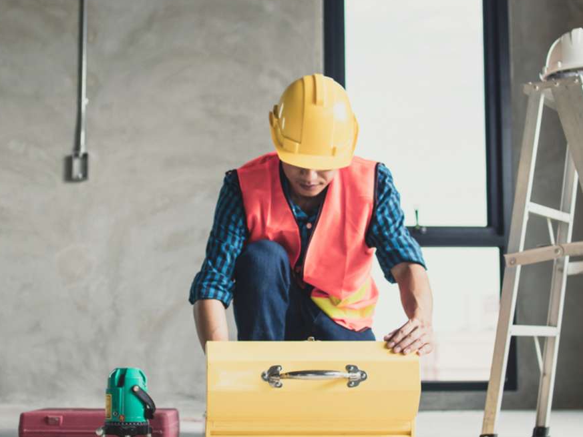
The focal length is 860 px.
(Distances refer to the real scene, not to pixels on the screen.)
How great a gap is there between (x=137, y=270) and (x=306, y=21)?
4.91 feet

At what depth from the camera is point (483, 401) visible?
13.6ft

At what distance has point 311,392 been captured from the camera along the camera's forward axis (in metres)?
1.82

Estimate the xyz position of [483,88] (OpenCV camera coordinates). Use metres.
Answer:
(0.98, -0.67, 4.44)

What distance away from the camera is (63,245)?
413 centimetres

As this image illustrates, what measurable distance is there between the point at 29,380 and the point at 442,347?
78.9 inches

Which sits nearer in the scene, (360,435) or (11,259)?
(360,435)

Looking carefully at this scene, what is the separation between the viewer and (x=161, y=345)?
4096mm

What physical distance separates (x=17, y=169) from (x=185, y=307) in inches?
42.0

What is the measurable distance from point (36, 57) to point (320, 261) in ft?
8.32

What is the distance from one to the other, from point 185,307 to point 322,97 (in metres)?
2.20

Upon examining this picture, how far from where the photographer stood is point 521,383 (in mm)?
4199

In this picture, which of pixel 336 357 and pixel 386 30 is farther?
pixel 386 30

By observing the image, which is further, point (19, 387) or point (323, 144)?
point (19, 387)

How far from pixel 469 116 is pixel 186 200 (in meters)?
1.50

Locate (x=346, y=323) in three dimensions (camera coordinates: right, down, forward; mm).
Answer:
(151, 286, 2345)

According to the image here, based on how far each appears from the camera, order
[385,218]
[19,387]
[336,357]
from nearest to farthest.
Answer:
[336,357], [385,218], [19,387]

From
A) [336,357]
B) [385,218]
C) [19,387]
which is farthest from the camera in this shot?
[19,387]

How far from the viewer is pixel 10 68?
13.8ft

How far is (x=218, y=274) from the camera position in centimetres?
213

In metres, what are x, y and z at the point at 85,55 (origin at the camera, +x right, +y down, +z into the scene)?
(-1.02, -0.81, 4.24)

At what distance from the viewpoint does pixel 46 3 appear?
426 centimetres

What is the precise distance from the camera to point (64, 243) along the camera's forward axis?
413 centimetres
